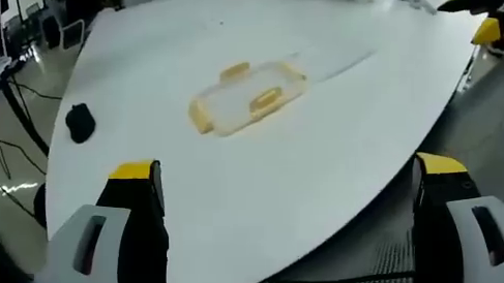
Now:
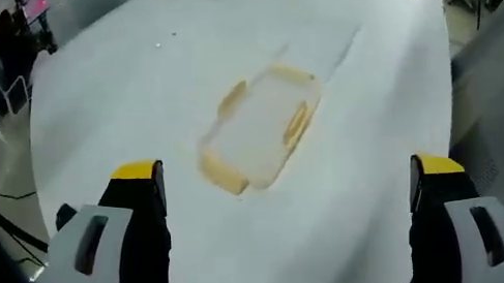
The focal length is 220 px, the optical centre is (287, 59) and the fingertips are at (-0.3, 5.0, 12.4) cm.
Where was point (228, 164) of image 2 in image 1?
[206, 113]
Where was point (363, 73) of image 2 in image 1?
[351, 88]
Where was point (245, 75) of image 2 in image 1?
[251, 61]
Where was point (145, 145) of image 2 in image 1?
[157, 88]
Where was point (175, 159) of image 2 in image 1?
[174, 101]
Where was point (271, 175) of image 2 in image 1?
[231, 129]
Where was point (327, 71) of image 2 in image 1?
[319, 78]
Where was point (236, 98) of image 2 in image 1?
[237, 73]
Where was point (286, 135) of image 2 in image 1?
[252, 104]
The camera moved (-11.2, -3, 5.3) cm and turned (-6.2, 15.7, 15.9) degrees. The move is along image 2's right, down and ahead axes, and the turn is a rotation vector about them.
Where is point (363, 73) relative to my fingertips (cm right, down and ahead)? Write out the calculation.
In image 1: (351, 88)
Lens distortion: small
Without the rotation = (351, 88) rotated by (6.2, -15.7, -15.9) degrees = (291, 54)
Parallax in x = 291 - 363 = -72 px
Pixels from centre = 291 - 287 = 4 px
Depth = (focal length * move right - pixels from centre * move ahead) / parallax = (220 * (-11.2) - 4 * 5.3) / (-72) = (-2464 - 21.2) / (-72) = -2485.2 / (-72) = 34.5 cm
Right of the camera ≈ 12.4 cm
Down from the camera ≈ 2.3 cm
Offset = (right, down, depth) - fingertips = (12.4, 2.3, 34.5) - (-0.3, 5.0, 12.4) = (12.7, -2.7, 22.1) cm
Is that point where the fingertips would close? no
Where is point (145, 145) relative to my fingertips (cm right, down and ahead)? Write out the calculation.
In image 1: (157, 88)
Lens distortion: too large to triangulate
Depth ≈ 24.9 cm
Right of the camera ≈ -20.4 cm
Down from the camera ≈ 12.2 cm
Offset = (right, down, depth) - fingertips = (-20.4, 12.2, 24.9) - (-0.3, 5.0, 12.4) = (-20.1, 7.2, 12.5) cm
Is that point where the fingertips would close? no
